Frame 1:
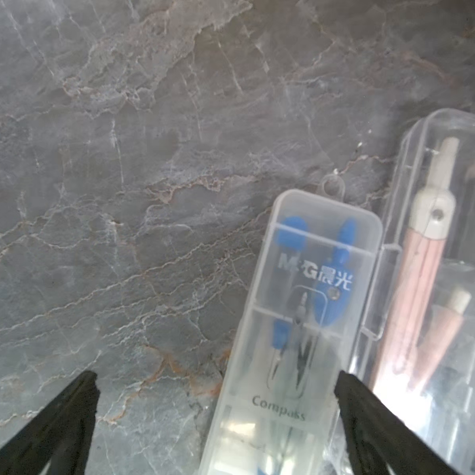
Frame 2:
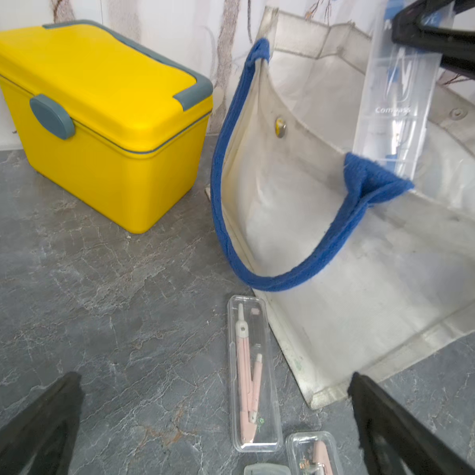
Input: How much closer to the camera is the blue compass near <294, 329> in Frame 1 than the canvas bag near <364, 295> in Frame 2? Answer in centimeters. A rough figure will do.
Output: 8 cm
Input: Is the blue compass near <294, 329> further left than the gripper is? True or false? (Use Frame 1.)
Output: False
